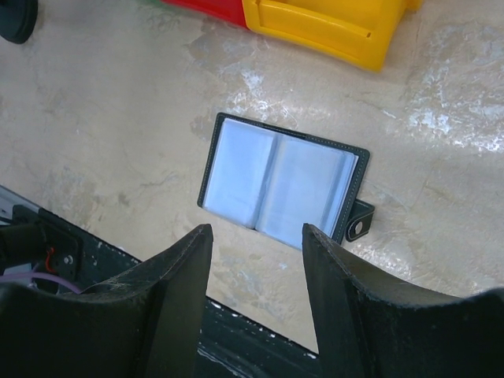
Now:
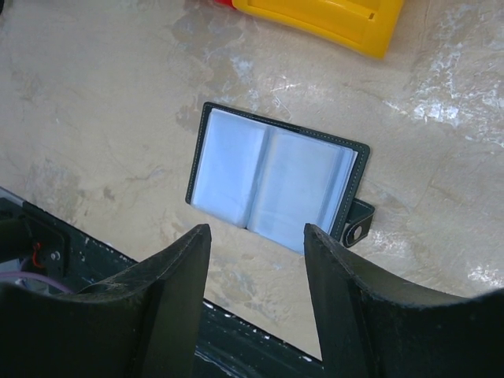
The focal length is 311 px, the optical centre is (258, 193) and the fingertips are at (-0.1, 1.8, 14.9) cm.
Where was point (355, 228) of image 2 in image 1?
[356, 223]
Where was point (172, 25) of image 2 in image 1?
[189, 44]
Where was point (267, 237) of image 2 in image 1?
[274, 237]
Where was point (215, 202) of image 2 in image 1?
[225, 205]
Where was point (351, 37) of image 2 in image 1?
[351, 53]
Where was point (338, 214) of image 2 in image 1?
[340, 214]
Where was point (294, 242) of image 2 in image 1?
[297, 241]
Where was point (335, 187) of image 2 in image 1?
[337, 188]
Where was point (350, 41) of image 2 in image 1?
[350, 56]
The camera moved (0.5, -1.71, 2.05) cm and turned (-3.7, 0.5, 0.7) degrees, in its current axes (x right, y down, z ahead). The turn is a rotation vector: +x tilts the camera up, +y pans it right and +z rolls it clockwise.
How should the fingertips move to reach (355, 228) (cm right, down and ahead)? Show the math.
Same point in image 1: (356, 223)
Lens distortion: small
Corrected for the turn = (356, 223) rotated by (3.7, -0.5, -0.7) degrees = (353, 202)
Shift in y = 202 - 228 = -26 px
Pixels from centre = 202 - 193 = 9 px
Depth = (focal length × move down - pixels from centre × move ahead) / shift = (311 × (-1.71) - 9 × 2.05) / (-26) = (-531.81 - 18.45) / (-26) = -550.26 / (-26) = 21.2 cm
Right of the camera = (x - centre x) × depth / focal length = (355 - 258) × 21.2 / 311 = 6.6 cm
Down from the camera = (y - centre y) × depth / focal length = (228 - 193) × 21.2 / 311 = 2.4 cm
Offset = (right, down, depth) - fingertips = (6.6, 2.4, 21.2) - (-0.1, 1.8, 14.9) = (6.7, 0.6, 6.3) cm
If I closed now, would that point be between the fingertips? no
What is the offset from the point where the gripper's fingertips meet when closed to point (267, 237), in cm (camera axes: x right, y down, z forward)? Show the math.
Same point in image 1: (274, 237)
Lens distortion: small
Corrected for the turn = (274, 237) rotated by (3.7, -0.5, -0.7) degrees = (272, 216)
Shift in y = 216 - 237 = -21 px
Pixels from centre = 216 - 193 = 23 px
Depth = (focal length × move down - pixels from centre × move ahead) / shift = (311 × (-1.71) - 23 × 2.05) / (-21) = (-531.81 - 47.15) / (-21) = -578.96 / (-21) = 27.6 cm
Right of the camera = (x - centre x) × depth / focal length = (267 - 258) × 27.6 / 311 = 0.8 cm
Down from the camera = (y - centre y) × depth / focal length = (237 - 193) × 27.6 / 311 = 3.9 cm
Offset = (right, down, depth) - fingertips = (0.8, 3.9, 27.6) - (-0.1, 1.8, 14.9) = (0.9, 2.1, 12.7) cm
If I closed now, would that point be between the fingertips? no
